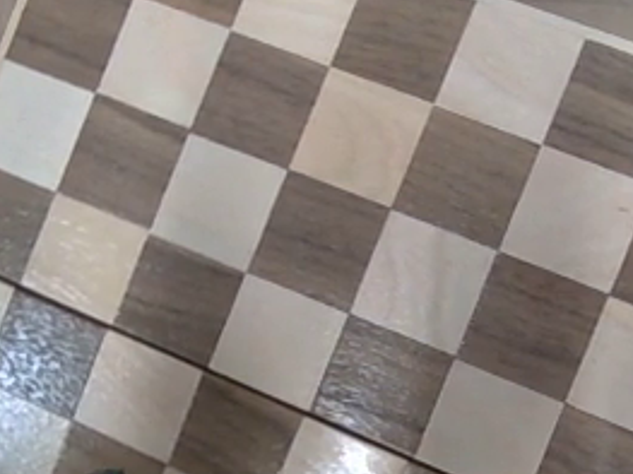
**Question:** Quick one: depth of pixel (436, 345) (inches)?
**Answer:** around 9.6 inches

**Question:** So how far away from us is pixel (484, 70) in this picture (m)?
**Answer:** around 0.252 meters

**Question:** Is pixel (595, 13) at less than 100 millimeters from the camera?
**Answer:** no

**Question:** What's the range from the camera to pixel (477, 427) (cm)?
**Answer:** around 23.7 centimeters

